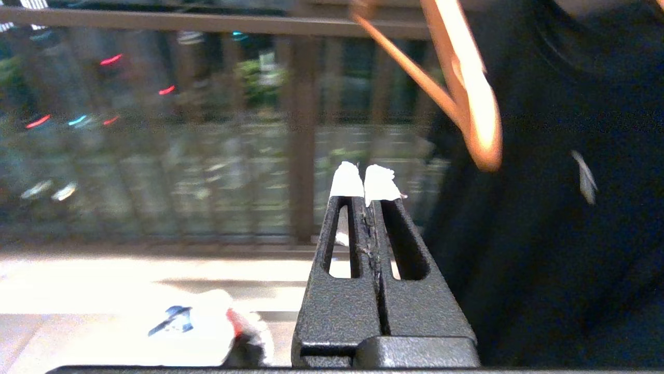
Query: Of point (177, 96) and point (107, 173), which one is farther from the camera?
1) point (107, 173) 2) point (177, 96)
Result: 1) point (107, 173)
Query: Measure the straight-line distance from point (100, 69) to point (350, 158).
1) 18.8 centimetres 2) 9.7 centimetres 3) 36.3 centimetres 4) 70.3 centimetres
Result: 4) 70.3 centimetres
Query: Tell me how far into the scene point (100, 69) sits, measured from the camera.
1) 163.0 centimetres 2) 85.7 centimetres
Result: 2) 85.7 centimetres
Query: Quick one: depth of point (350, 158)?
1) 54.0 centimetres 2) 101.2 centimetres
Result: 2) 101.2 centimetres
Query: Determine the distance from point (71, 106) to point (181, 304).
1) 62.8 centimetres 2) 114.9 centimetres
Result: 1) 62.8 centimetres
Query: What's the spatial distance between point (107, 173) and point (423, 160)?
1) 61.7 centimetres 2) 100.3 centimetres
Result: 2) 100.3 centimetres
